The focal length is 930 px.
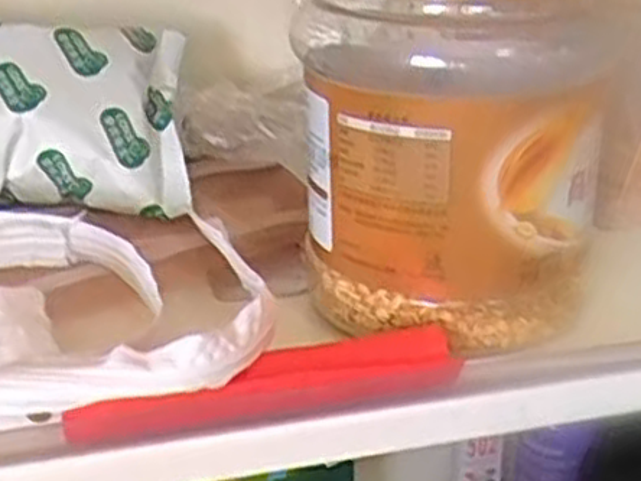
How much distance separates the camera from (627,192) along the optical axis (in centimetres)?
48.4

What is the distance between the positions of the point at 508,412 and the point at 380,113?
0.417 feet

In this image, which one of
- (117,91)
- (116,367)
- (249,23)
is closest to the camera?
(116,367)

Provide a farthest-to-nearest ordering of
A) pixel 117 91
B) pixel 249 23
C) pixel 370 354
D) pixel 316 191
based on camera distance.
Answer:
pixel 249 23 → pixel 117 91 → pixel 316 191 → pixel 370 354

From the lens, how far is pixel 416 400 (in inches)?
13.79

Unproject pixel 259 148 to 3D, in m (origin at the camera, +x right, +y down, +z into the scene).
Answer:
(-0.032, -0.049, 0.504)

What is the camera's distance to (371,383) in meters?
0.338

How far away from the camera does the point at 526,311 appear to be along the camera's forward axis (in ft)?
1.235

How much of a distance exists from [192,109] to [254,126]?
0.038 meters

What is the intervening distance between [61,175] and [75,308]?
0.070m

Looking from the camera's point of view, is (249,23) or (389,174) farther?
(249,23)

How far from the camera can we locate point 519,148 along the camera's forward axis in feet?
1.097

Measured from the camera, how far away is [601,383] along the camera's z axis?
367mm

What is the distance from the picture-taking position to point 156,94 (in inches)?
19.41

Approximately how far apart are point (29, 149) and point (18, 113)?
17 mm

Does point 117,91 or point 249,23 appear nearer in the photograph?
point 117,91

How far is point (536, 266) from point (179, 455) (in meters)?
0.154

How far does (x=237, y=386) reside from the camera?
0.326m

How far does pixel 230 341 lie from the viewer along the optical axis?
0.326 metres

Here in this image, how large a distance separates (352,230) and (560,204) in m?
0.083

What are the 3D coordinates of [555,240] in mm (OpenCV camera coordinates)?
(95, 0, 368)

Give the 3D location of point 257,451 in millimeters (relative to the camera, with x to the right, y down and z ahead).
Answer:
(-23, 78, 344)

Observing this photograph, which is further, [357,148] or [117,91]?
[117,91]
